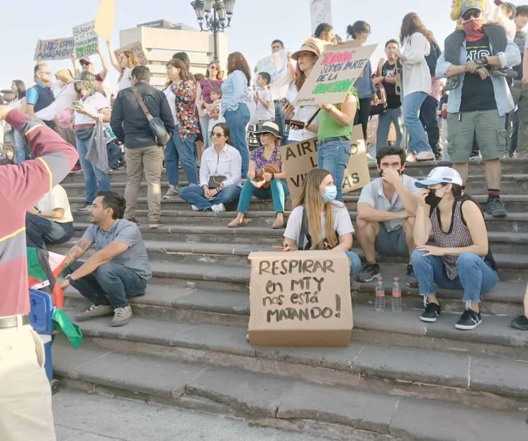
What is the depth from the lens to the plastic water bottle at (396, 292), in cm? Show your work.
Edges: (396, 276), (396, 311)
True span across the line of sight: about 28.7 cm
Span in the image = 311 - 276 = 35 px
Focal length: about 460 px
Depth = focal length * true span / span in the image = 460 * 28.7 / 35 = 377.2 cm
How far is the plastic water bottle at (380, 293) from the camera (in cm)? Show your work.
Edges: (379, 275), (379, 311)
True span across the line of sight: about 29.5 cm
Span in the image = 311 - 275 = 36 px
Depth = focal length * true span / span in the image = 460 * 29.5 / 36 = 376.9 cm
